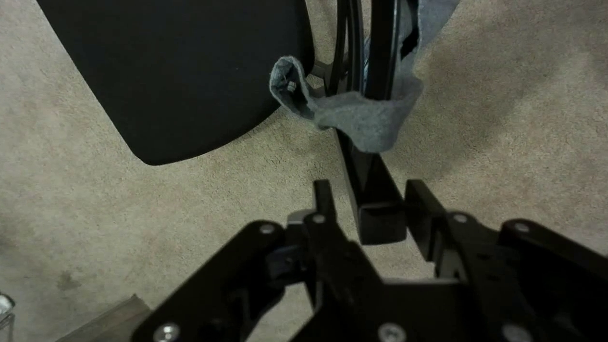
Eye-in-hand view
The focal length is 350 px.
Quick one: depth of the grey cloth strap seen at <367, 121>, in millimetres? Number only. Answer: 176
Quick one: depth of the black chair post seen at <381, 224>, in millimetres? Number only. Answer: 181
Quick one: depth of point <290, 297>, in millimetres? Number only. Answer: 1479
